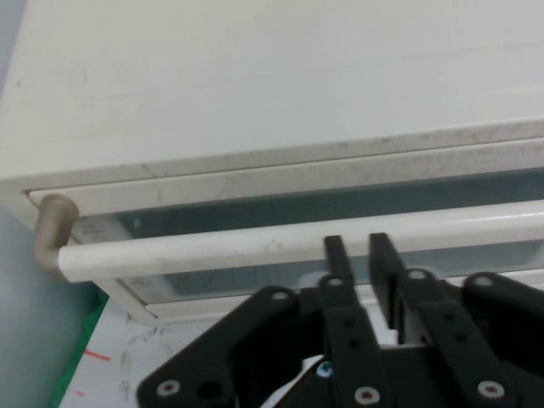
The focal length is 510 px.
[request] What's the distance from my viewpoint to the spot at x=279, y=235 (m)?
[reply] 0.279
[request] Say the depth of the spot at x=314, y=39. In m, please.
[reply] 0.313
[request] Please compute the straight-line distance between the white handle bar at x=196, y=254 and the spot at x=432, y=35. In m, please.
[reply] 0.186
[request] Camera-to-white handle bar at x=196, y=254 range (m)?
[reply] 0.281
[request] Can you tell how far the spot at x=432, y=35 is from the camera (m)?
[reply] 0.303
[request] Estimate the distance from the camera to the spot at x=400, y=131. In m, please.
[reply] 0.275
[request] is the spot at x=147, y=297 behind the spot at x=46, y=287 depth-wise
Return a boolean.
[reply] false
